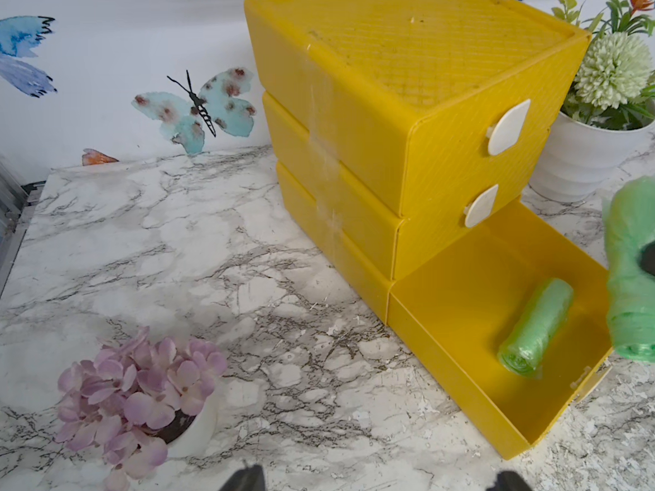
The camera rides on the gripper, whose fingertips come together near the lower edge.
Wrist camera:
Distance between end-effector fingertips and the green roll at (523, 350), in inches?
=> 11.1 in.
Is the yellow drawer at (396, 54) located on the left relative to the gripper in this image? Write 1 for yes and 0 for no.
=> 0
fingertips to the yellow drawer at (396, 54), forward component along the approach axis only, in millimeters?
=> 228 mm.
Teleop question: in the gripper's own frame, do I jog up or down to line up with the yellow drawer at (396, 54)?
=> Up.
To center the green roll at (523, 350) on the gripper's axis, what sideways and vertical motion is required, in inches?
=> 5.4 in right, 4.9 in down.
